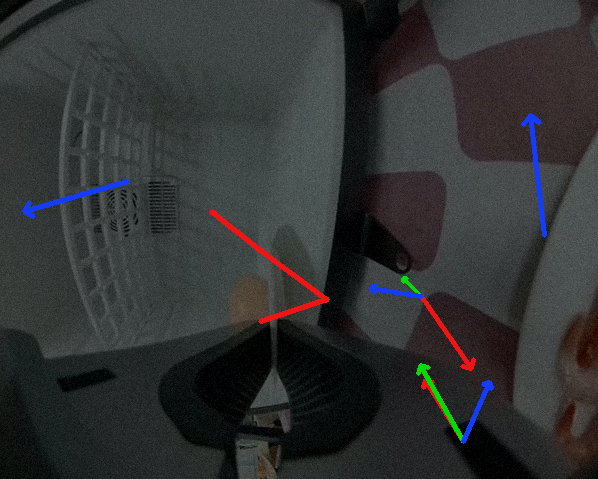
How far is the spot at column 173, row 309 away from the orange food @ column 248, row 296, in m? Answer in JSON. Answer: {"estimate_m": 0.22}
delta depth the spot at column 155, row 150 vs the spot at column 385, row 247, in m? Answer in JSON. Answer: {"estimate_m": 0.10}
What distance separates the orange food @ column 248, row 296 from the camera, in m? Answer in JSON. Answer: {"estimate_m": 0.14}
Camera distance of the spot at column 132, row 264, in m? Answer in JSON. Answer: {"estimate_m": 0.19}
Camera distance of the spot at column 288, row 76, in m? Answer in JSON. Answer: {"estimate_m": 0.16}
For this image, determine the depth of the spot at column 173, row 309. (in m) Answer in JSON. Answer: {"estimate_m": 0.26}
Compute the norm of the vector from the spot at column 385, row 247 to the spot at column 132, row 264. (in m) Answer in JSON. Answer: {"estimate_m": 0.30}
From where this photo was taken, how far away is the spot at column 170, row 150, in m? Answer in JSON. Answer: {"estimate_m": 0.23}
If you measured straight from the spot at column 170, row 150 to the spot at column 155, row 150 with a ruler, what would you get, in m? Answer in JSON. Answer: {"estimate_m": 0.03}
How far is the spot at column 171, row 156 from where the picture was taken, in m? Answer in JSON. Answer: {"estimate_m": 0.23}
